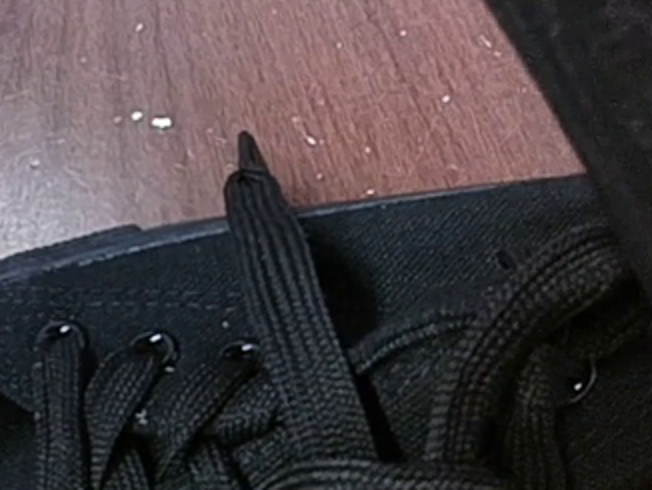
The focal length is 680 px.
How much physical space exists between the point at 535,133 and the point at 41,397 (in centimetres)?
13.1

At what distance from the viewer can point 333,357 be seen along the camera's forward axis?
0.312ft

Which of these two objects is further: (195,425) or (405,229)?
(405,229)

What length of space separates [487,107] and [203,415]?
110 millimetres

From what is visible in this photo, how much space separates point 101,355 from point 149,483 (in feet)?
0.083

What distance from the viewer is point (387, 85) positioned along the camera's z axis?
17.1cm

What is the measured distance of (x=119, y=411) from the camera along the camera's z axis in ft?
0.334

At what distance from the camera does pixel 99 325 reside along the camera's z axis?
0.115 m

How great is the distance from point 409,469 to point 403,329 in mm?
24

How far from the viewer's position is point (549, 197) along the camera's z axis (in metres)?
0.125

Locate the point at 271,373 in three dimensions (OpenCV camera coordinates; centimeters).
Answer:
(-0.8, 1.8, 9.7)

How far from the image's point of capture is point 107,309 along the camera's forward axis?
0.118 m

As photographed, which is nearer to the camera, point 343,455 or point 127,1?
point 343,455

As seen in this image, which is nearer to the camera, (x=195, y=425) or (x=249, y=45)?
(x=195, y=425)

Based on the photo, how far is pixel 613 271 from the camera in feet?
0.297

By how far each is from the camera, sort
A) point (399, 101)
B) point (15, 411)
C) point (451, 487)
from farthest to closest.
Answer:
1. point (399, 101)
2. point (15, 411)
3. point (451, 487)

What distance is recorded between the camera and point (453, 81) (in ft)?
0.564

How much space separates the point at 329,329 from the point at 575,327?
0.117 ft

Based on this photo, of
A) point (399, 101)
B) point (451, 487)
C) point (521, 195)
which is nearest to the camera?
point (451, 487)

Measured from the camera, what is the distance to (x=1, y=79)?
174 millimetres

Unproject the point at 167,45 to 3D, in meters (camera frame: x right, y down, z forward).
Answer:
(-0.042, -0.055, 0.176)

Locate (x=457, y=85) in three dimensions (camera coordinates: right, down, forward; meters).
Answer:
(0.035, -0.041, 0.171)

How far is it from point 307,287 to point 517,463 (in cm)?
4.0
